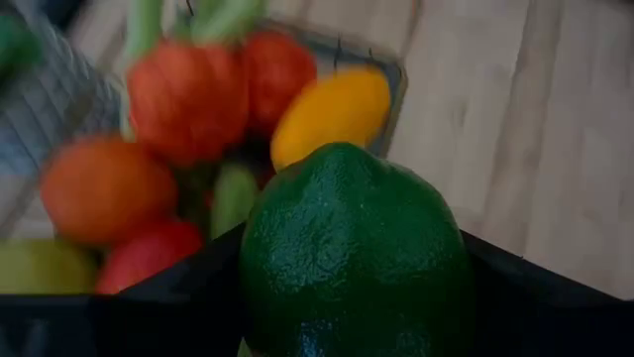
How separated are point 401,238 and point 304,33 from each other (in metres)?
0.38

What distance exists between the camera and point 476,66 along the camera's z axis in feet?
1.28

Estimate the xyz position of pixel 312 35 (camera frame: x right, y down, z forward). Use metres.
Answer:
(-0.008, -0.179, 0.391)

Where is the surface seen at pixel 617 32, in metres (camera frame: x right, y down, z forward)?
(0.384, -0.193, 0.410)

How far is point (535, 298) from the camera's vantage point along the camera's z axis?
0.197 ft

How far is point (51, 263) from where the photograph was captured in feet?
0.57

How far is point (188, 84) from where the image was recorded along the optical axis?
177mm

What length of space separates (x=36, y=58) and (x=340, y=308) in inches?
11.34

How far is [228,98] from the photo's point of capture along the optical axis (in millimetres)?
195

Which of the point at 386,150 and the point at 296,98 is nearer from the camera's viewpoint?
the point at 296,98

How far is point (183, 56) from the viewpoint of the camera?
0.585 feet

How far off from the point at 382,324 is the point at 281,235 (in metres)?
0.03

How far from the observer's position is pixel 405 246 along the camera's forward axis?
0.07 m

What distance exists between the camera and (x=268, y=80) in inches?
8.70

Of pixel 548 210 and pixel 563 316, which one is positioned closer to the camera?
pixel 563 316

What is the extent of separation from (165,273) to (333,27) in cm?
39.3

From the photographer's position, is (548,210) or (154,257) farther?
(548,210)

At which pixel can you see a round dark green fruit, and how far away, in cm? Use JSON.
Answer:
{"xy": [352, 252], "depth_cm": 6.9}
